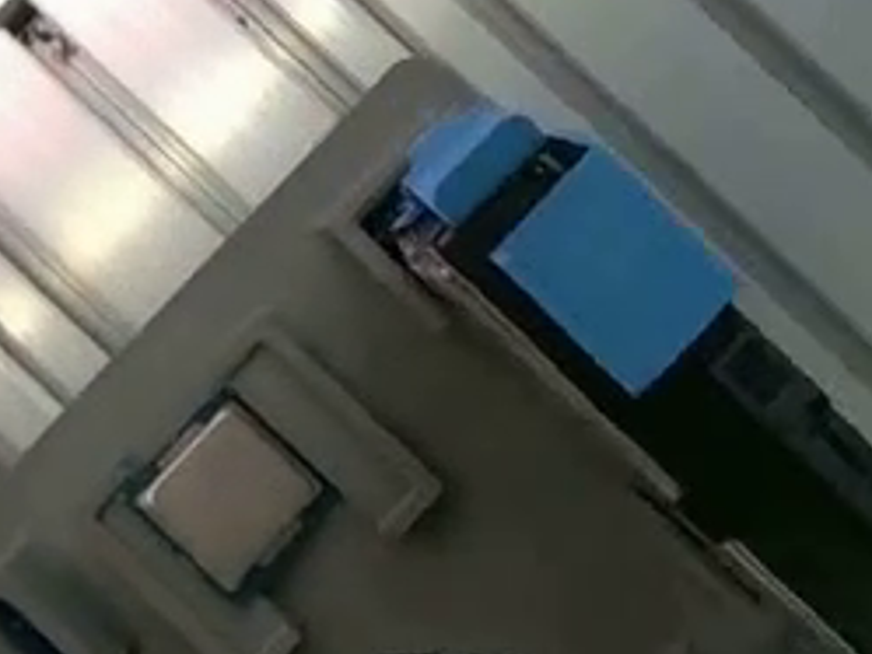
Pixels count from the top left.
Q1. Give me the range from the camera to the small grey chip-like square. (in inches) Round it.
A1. 12 in

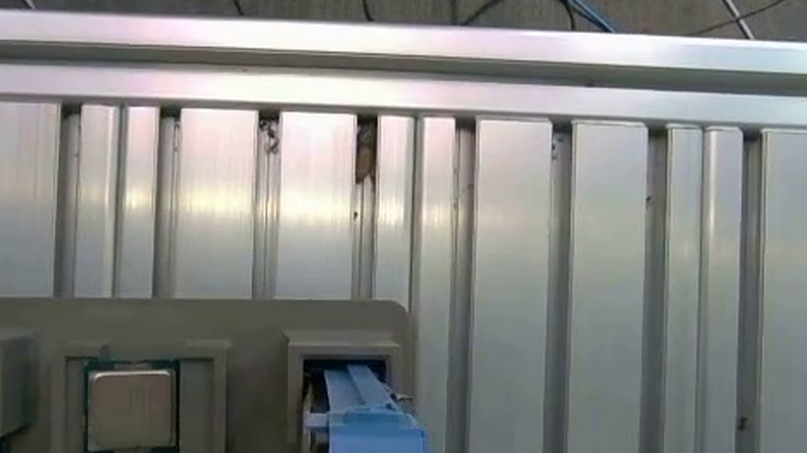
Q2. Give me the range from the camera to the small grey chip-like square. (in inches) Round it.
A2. 10 in

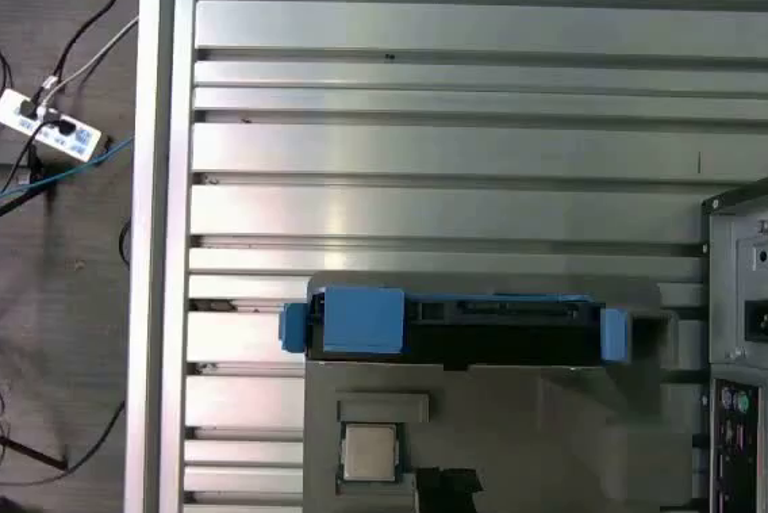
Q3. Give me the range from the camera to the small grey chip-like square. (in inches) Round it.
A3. 12 in

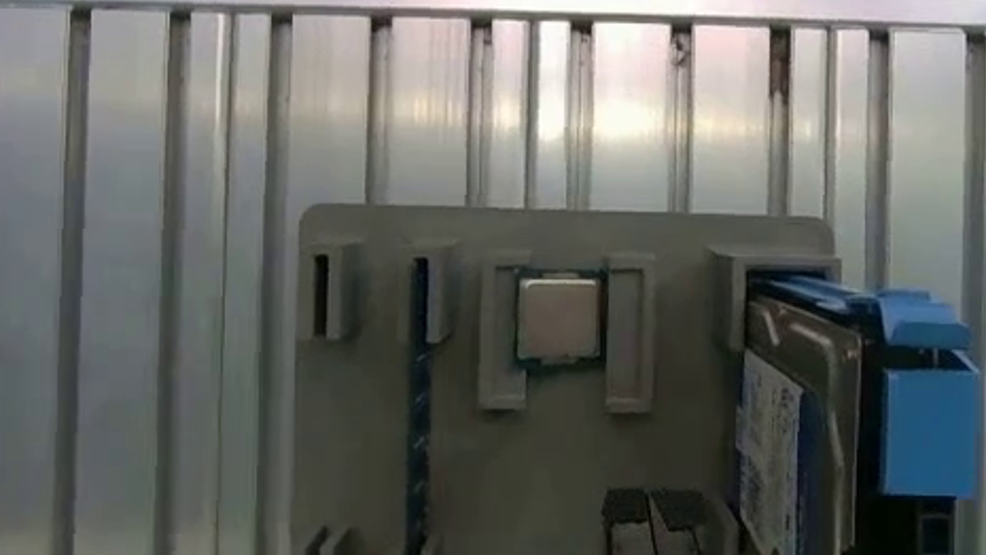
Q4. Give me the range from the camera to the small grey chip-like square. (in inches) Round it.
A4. 12 in

